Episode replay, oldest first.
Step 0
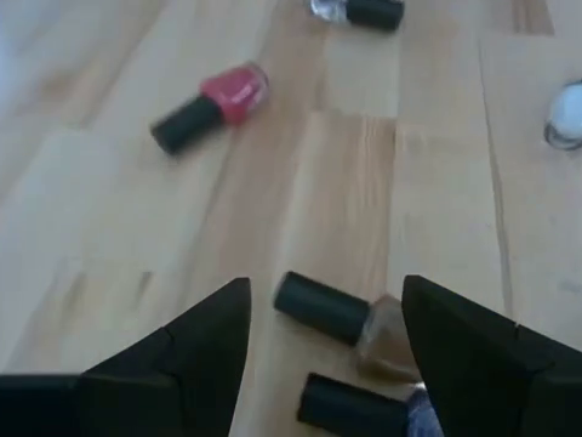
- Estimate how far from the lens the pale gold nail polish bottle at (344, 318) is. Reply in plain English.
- 5.4in from the camera.
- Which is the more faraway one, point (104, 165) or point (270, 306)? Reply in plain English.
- My answer is point (104, 165).
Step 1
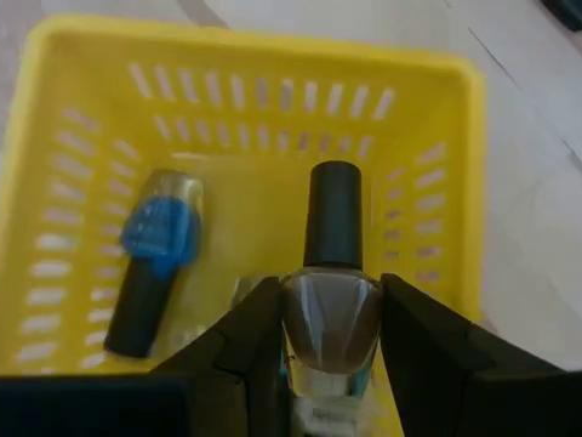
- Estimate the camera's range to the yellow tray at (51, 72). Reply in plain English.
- The depth is 3.9in.
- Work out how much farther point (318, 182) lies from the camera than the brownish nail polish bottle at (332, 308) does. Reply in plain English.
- Point (318, 182) is farther by 0.9in.
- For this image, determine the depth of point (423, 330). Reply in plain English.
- Roughly 2.9in.
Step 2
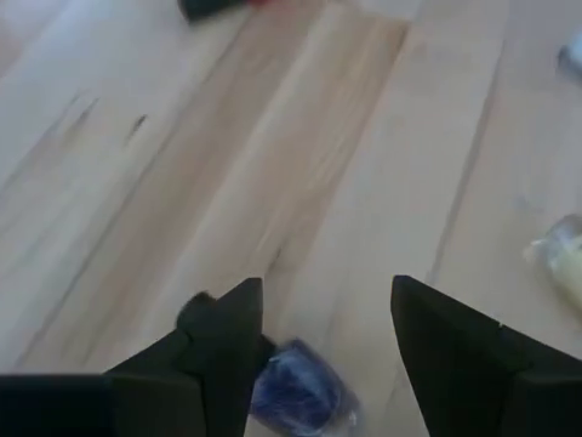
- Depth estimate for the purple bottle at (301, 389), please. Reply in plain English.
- Estimated at 4.7in.
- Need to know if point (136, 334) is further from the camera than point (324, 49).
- No
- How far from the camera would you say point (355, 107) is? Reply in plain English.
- Roughly 7.2in.
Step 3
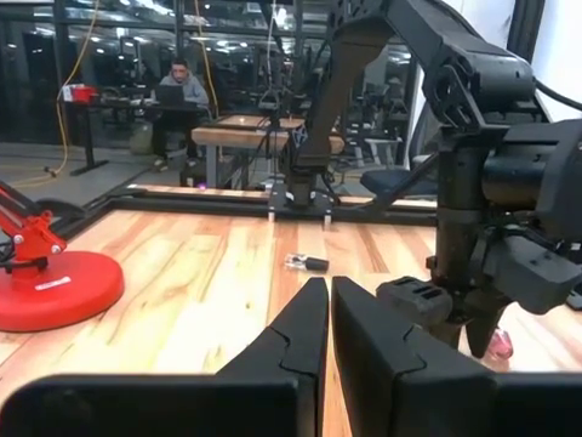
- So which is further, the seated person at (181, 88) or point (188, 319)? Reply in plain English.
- That's the seated person at (181, 88).
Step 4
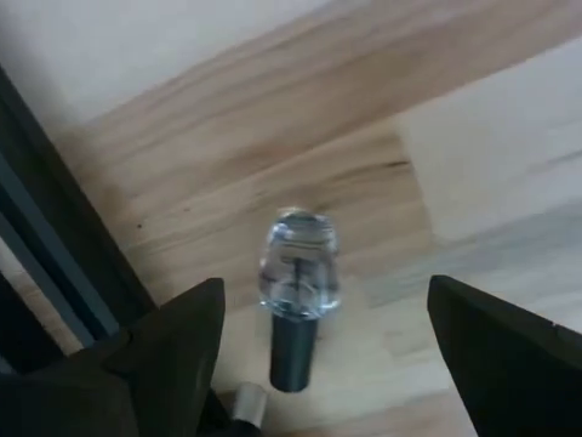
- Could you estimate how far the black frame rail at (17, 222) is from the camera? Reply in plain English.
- Somewhere near 5.5in.
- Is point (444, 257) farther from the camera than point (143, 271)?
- No
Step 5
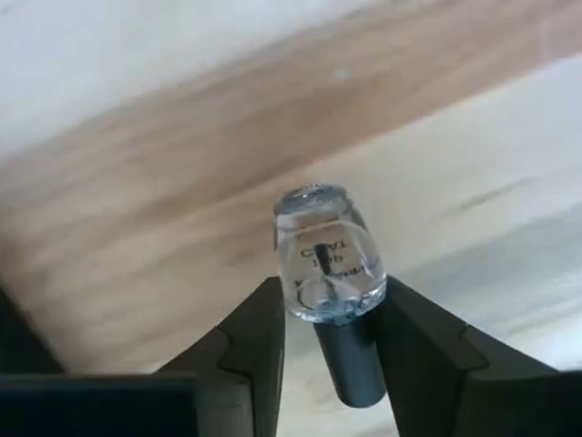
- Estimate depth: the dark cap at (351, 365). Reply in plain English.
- Depth: 3.8in.
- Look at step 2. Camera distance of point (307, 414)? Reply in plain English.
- Maybe 4.7in.
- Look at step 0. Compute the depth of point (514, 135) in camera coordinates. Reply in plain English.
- 7.8in, roughly.
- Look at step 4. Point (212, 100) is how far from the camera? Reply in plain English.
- About 4.9in.
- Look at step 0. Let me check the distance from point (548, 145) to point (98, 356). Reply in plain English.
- Around 8.8in, point to point.
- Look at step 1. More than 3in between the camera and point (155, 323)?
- Yes
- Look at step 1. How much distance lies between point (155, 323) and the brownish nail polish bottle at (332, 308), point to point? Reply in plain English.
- It's about 2.7in.
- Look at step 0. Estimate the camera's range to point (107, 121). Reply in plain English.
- Roughly 8.5in.
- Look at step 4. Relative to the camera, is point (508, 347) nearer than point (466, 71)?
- Yes
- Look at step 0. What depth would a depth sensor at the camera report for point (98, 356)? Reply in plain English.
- Looks like 5.8in.
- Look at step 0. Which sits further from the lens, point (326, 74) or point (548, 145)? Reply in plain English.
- Point (326, 74) is the more distant one.
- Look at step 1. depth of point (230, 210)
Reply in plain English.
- It's 5.9in away.
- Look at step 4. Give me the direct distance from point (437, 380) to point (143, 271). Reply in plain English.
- roughly 4.8in
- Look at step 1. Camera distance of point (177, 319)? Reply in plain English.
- Estimated at 5.6in.
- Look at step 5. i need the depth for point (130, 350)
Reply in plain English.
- 5.5in, roughly.
